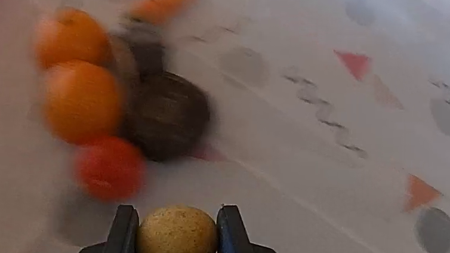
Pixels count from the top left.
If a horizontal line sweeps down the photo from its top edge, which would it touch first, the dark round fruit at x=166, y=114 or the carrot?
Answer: the carrot
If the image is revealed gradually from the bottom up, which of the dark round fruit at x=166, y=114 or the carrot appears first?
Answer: the dark round fruit
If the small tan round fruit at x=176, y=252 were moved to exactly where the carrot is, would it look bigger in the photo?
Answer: no
